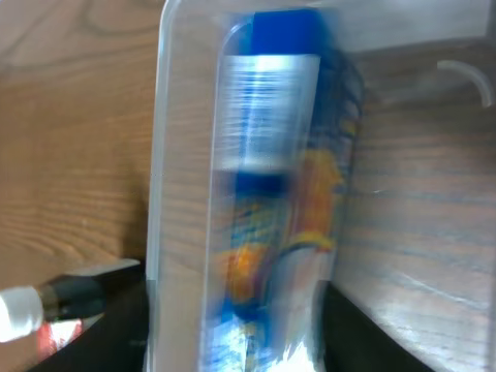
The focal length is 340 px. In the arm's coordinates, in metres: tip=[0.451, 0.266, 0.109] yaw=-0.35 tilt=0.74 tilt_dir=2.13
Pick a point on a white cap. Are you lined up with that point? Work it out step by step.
White cap: at (14, 306)
Going straight down, the gripper lands at: (356, 246)
Offset right in the picture: about -0.172 m
Offset up in the picture: about -0.040 m
Picture right, in the arm's axes = (cos(yaw), sin(yaw)) = (cos(-0.35), sin(-0.35)) = (0.939, -0.343)
Picture up, in the arm's axes = (-sin(yaw), cos(yaw)) = (0.343, 0.939)
Move = offset right * picture right + offset up * picture up = -0.172 * (0.939, -0.343) + (-0.040) * (0.343, 0.939) = (-0.175, 0.021) m
New position = tip + move = (0.451, 0.266) + (-0.175, 0.021) = (0.276, 0.287) m
Distance to move = sqrt((-0.175)^2 + 0.021^2) = 0.176 m
Lined up (within 0.02 m)? 0.176 >= 0.02, so no
